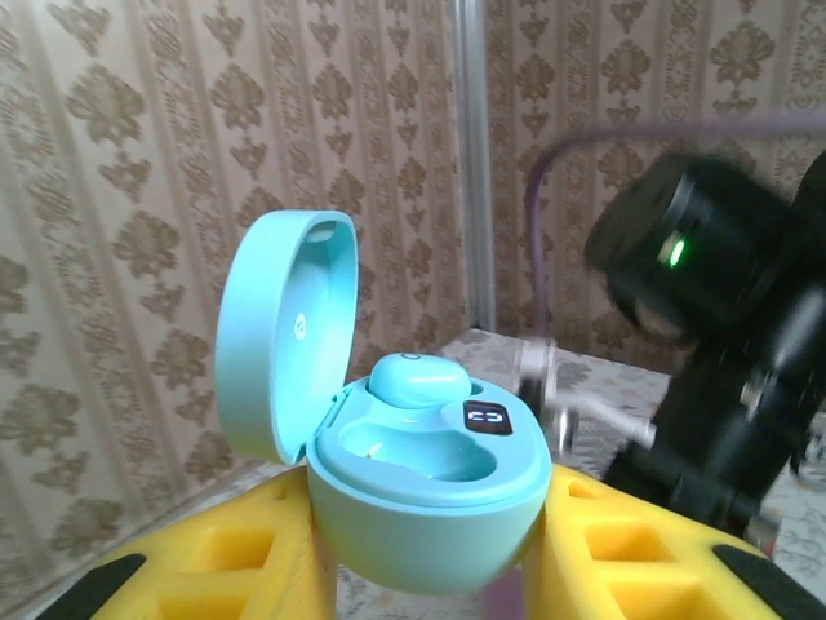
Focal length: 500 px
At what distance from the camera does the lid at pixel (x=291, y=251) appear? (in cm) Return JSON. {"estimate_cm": 6.8}
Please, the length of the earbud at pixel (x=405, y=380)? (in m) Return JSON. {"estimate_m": 0.020}
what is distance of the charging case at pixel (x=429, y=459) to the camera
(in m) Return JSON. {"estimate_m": 0.084}
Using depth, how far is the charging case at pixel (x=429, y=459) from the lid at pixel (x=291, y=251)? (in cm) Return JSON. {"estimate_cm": 4.2}
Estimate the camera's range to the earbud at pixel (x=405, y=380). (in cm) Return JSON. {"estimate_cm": 9.7}
